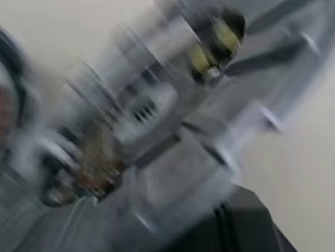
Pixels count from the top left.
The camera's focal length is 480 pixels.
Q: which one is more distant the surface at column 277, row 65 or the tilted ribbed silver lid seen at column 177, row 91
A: the tilted ribbed silver lid seen at column 177, row 91
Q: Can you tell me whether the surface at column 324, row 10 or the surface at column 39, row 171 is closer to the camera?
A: the surface at column 324, row 10
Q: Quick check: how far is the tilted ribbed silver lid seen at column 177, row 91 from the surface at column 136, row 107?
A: 1.3 cm
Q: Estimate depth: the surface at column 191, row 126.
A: 7.7 cm
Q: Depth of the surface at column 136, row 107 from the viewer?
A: 13.0 cm
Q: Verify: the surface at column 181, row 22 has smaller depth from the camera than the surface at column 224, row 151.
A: no
